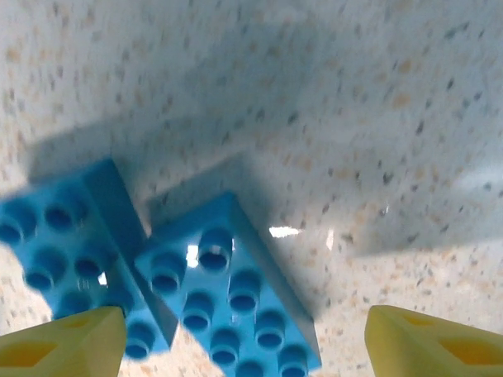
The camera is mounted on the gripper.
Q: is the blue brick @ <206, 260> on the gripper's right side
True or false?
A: false
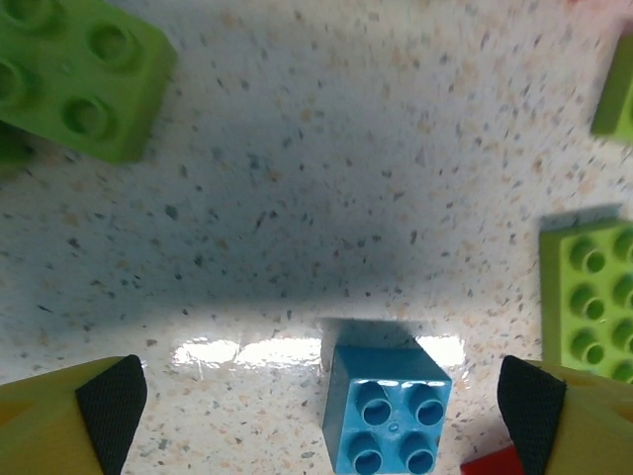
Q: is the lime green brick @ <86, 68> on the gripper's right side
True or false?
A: false
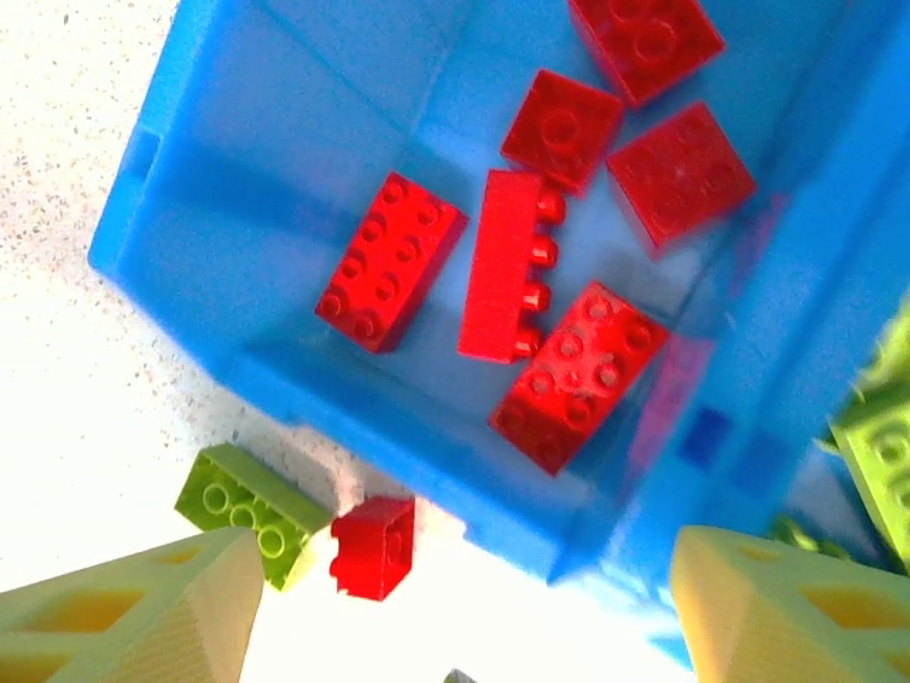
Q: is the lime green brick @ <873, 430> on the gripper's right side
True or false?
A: true
